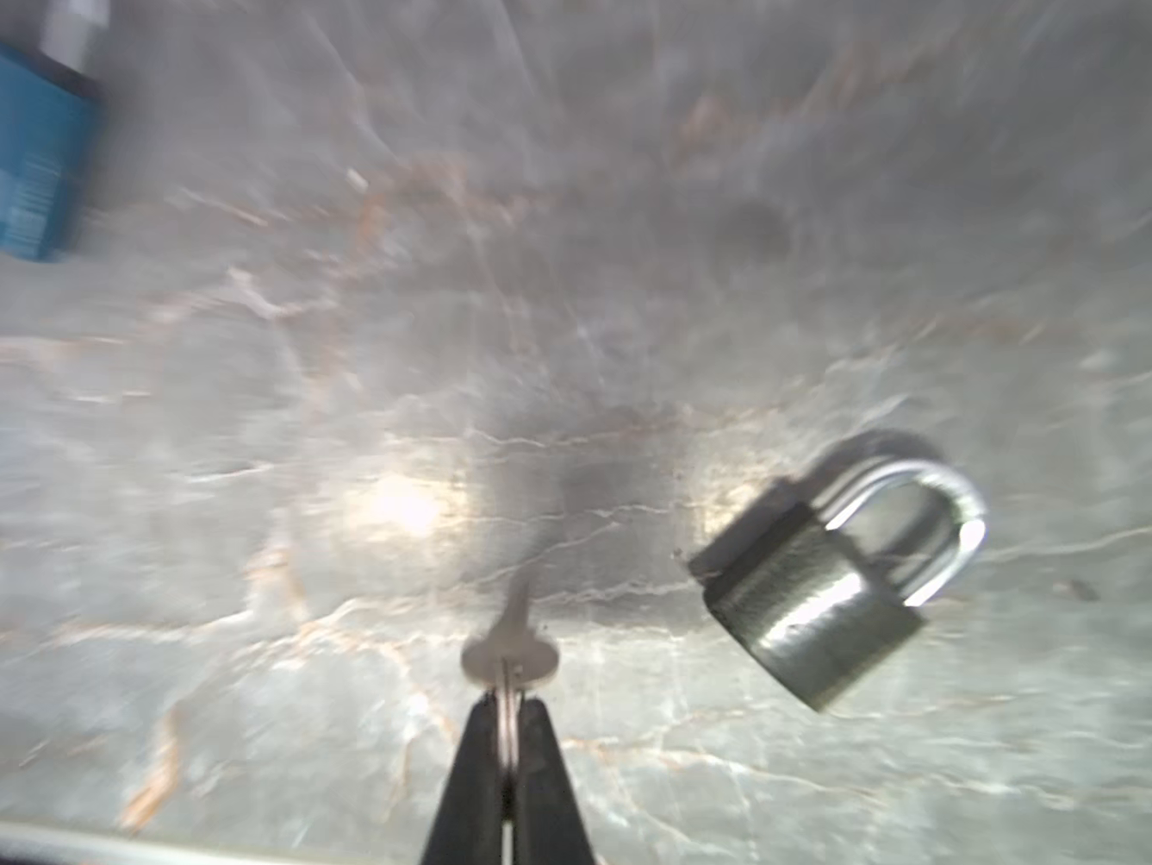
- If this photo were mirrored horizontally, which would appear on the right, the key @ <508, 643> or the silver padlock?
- The key
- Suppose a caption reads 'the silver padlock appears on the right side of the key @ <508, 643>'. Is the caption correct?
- Yes
